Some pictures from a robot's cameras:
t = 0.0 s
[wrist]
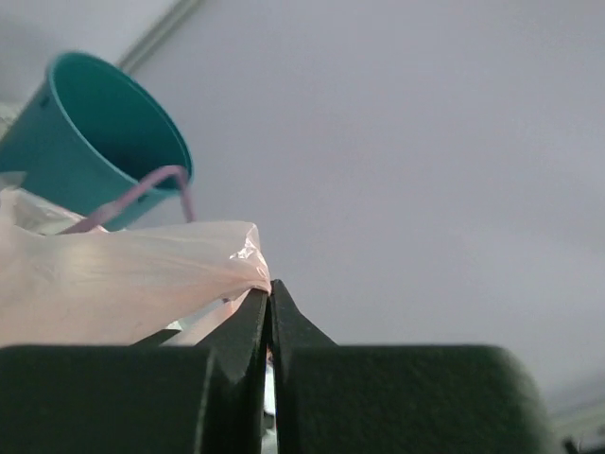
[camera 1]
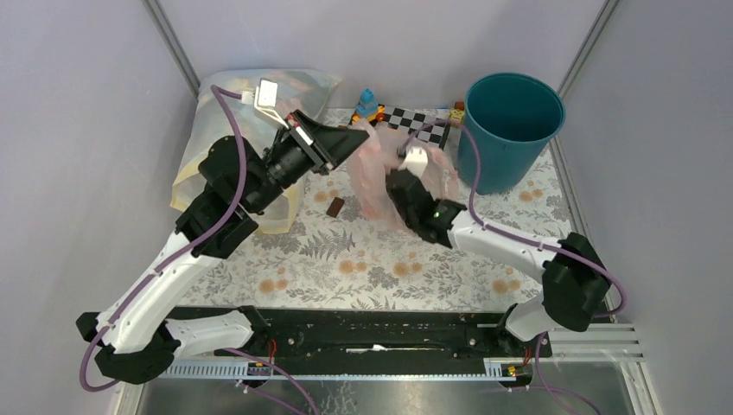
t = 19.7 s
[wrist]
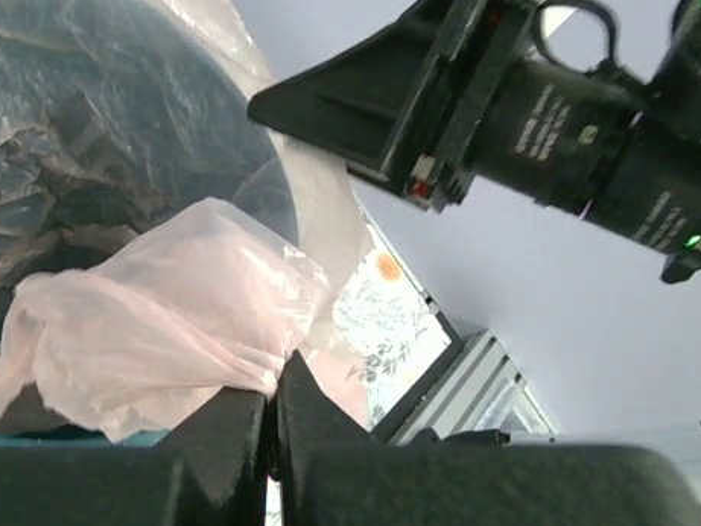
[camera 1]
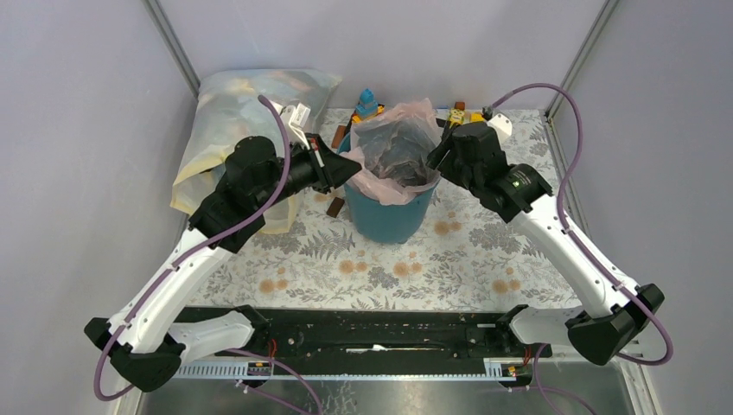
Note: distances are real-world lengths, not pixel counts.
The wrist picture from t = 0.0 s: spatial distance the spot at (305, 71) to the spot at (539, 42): 382 millimeters
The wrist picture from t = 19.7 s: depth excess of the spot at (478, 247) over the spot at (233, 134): 526 millimeters
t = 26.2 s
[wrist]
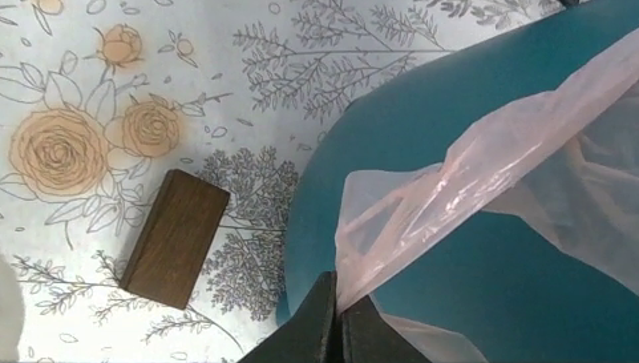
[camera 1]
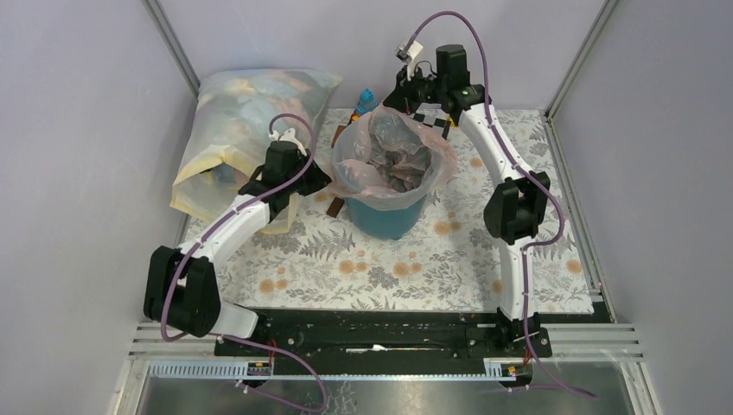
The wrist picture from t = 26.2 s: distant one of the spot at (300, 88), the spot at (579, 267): The spot at (300, 88)
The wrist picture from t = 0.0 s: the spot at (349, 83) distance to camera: 751 millimeters
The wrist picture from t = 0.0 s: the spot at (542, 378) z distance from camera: 726 millimeters
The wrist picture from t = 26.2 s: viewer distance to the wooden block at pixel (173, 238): 265 millimeters
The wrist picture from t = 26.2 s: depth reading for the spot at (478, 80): 203 millimeters
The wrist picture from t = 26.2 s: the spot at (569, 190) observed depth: 153 millimeters
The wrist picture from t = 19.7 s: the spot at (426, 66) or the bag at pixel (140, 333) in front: The bag at pixel (140, 333)
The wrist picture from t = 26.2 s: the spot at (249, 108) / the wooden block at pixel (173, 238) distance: 80 millimeters
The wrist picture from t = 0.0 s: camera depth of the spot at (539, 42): 663 millimeters
